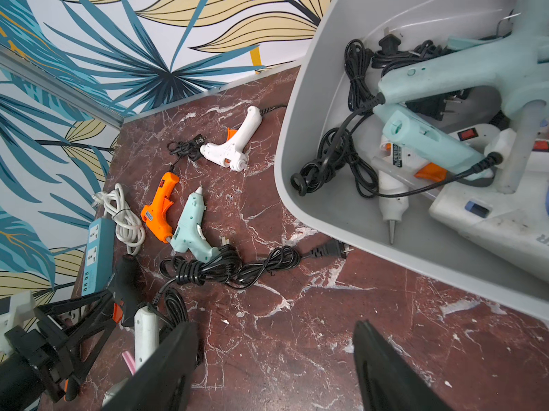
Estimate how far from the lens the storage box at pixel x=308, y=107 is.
29.4 cm

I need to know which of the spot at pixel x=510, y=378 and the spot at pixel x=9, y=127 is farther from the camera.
The spot at pixel x=9, y=127

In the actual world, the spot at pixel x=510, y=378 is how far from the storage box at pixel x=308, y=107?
31.7 cm

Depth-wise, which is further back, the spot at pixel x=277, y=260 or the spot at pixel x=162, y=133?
The spot at pixel x=162, y=133

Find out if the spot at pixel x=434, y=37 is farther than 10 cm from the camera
Yes

